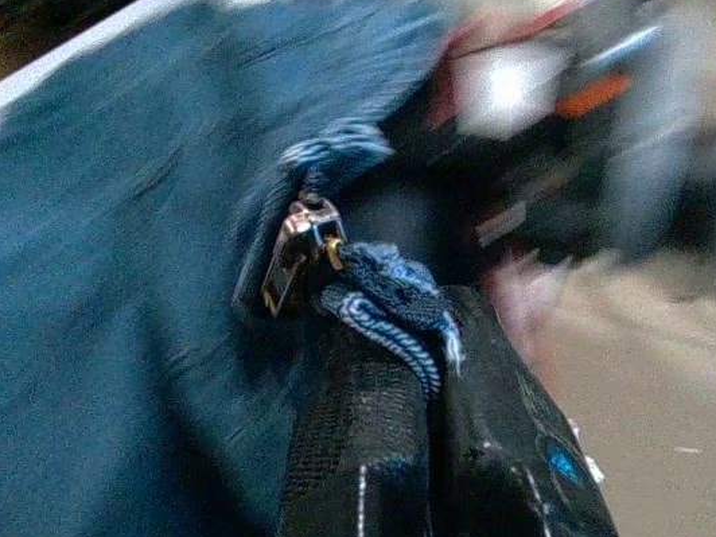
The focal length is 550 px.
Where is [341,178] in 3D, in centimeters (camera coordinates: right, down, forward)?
(-0.3, -1.6, 9.5)

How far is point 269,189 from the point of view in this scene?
92mm

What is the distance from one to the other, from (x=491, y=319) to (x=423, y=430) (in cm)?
2.0

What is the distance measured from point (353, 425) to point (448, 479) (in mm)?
12

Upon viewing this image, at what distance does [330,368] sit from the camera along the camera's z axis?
6.5 cm

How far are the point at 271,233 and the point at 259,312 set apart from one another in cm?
1.4

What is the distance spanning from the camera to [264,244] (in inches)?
3.68

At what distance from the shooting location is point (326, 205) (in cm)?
8.5

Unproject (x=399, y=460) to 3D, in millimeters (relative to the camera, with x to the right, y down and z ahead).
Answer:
(4, 20, 56)

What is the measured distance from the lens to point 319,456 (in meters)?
0.06

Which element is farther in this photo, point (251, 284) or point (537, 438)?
point (251, 284)

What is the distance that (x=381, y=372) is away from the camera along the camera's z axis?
0.07m

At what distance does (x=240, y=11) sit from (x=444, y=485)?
164 millimetres

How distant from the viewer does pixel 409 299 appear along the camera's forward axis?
72 millimetres

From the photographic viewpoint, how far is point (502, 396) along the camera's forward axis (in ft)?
0.21

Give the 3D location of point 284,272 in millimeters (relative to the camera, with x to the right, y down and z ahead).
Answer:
(-11, 1, 83)

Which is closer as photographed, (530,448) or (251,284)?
(530,448)

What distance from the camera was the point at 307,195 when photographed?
0.291 ft

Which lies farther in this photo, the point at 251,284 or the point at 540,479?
the point at 251,284
